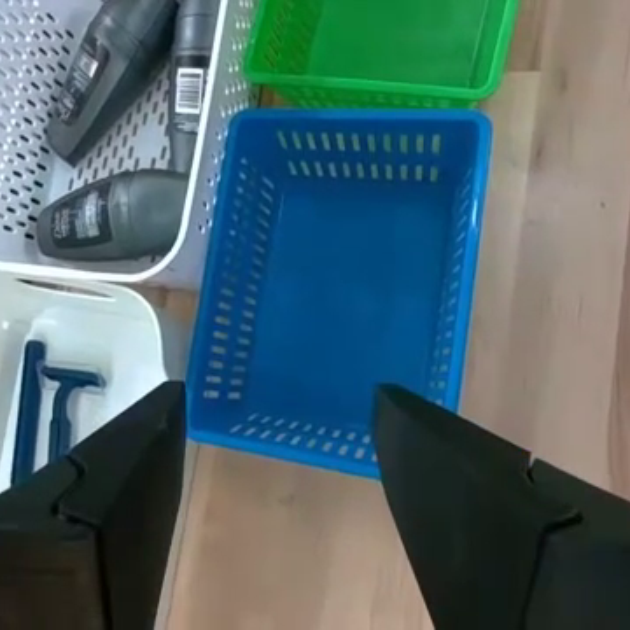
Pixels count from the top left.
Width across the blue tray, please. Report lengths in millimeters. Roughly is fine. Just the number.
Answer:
112
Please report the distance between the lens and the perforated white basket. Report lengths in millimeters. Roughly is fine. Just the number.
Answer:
342
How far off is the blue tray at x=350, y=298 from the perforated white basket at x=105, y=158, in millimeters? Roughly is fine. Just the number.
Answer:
171
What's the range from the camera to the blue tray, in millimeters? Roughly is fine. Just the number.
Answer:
288
